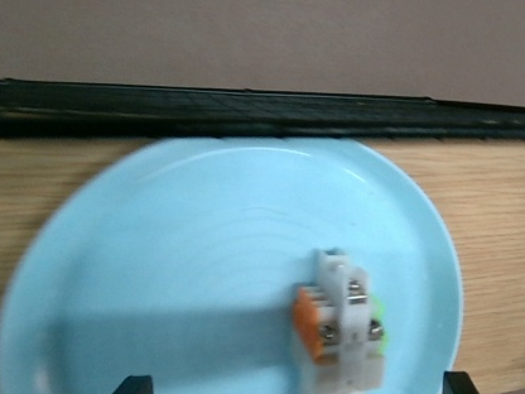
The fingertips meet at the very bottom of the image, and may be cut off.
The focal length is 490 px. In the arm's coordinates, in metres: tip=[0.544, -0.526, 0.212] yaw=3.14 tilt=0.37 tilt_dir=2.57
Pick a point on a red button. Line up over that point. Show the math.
Red button: at (338, 346)
Going straight down, the gripper lands at: (265, 302)
Offset right in the picture ≈ 0.029 m
Offset up in the picture ≈ -0.018 m
Picture right, in the arm's axes = (cos(yaw), sin(yaw)) = (cos(3.14), sin(3.14)) = (-1.000, 0.002)
Picture up, in the arm's axes = (-sin(yaw), cos(yaw)) = (-0.002, -1.000)
Move = offset right × picture right + offset up × picture up = 0.029 × (-1.000, 0.002) + (-0.018) × (-0.002, -1.000) = (-0.029, 0.018) m
New position = tip + move = (0.544, -0.526) + (-0.029, 0.018) = (0.515, -0.508) m
Length of the move = √((-0.029)² + 0.018²) = 0.034 m
Lined up already (within 0.02 m)? 0.034 ≥ 0.02, so no
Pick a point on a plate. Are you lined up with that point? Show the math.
Plate: at (165, 270)
Going straight down, the gripper lands at: (265, 302)
Offset right in the picture ≈ -0.040 m
Offset up in the picture ≈ 0.023 m
Picture right, in the arm's axes = (cos(yaw), sin(yaw)) = (cos(3.14), sin(3.14)) = (-1.000, 0.002)
Picture up, in the arm's axes = (-sin(yaw), cos(yaw)) = (-0.002, -1.000)
Move = offset right × picture right + offset up × picture up = -0.040 × (-1.000, 0.002) + 0.023 × (-0.002, -1.000) = (0.040, -0.023) m
New position = tip + move = (0.544, -0.526) + (0.040, -0.023) = (0.584, -0.549) m
Length of the move = √(0.040² + (-0.023)²) = 0.046 m
Lined up (within 0.02 m)? 0.046 ≥ 0.02, so no
